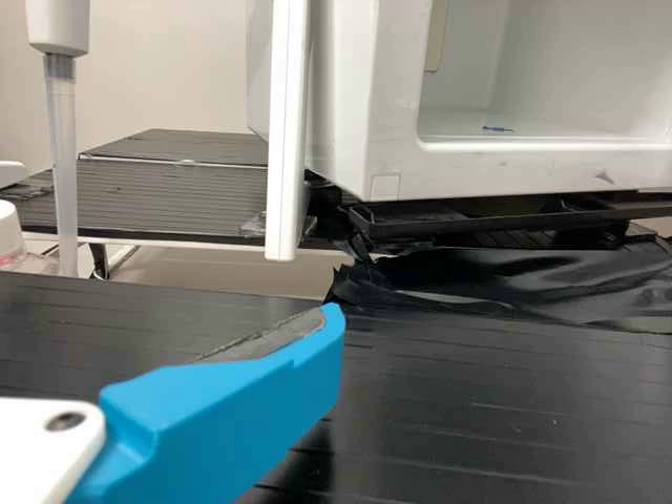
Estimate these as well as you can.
**How much distance separates the camera from point [384, 165]?
A) 0.051 metres
B) 0.091 metres
C) 0.288 metres
D) 0.162 metres**
C)

**Distance from camera to point [332, 482]: does it exceed 0.073 metres?
A) No
B) Yes**
B)

**If you stretched a string from point [42, 125] straight to point [35, 123], how long would it be?
A) 0.016 metres
B) 0.035 metres**
A)

**Depth of point [334, 90] from the viewer?
A) 0.311 metres
B) 0.486 metres
C) 1.180 metres
D) 0.757 metres**
A)

**Check whether the distance from the camera to point [657, 205] is below 0.5 metres.
A) No
B) Yes**
B)

